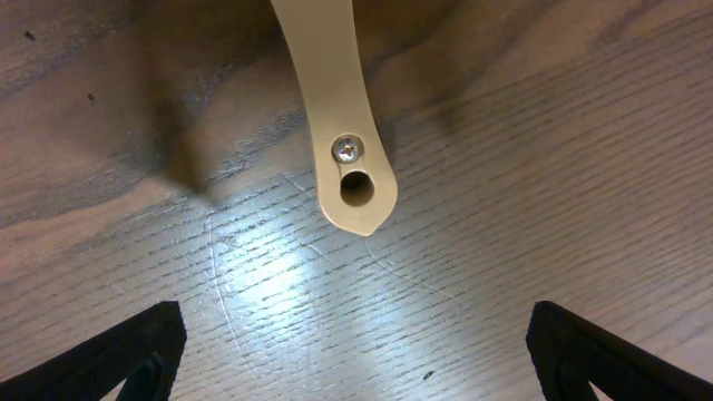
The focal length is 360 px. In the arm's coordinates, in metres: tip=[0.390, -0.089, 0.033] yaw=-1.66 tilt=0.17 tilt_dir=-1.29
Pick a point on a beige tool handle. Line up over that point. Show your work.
Beige tool handle: pixel (358, 191)
Where the gripper would land: (334, 250)
Gap right in the picture ~ 0.006 m
Gap up in the picture ~ 0.029 m
Picture right, in the arm's axes = (cos(yaw), sin(yaw)) = (cos(-1.66), sin(-1.66)) = (-0.089, -0.996)
Picture up, in the arm's axes = (-sin(yaw), cos(yaw)) = (0.996, -0.089)
Move = gap right * picture right + gap up * picture up = 0.006 * (-0.089, -0.996) + 0.029 * (0.996, -0.089) = (0.028, -0.009) m
Target = tip + move = (0.390, -0.089) + (0.028, -0.009) = (0.418, -0.098) m
Length of the move = sqrt(0.028**2 + (-0.009)**2) = 0.029 m
Lined up already (within 0.02 m)? 0.029 >= 0.02, so no
